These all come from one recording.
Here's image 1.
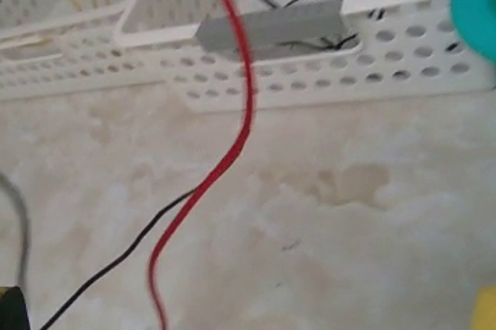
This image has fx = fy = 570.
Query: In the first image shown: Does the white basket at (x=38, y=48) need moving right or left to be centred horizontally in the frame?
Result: right
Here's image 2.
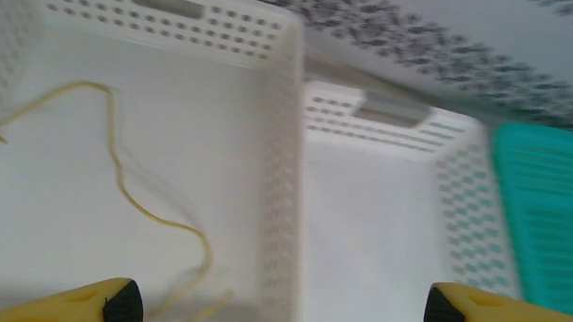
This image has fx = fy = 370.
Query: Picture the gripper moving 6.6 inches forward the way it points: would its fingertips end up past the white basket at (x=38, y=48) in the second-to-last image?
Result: No.
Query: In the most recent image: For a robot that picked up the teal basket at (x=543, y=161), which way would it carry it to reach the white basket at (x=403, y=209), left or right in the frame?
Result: left
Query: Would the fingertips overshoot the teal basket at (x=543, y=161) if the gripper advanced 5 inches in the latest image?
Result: No.
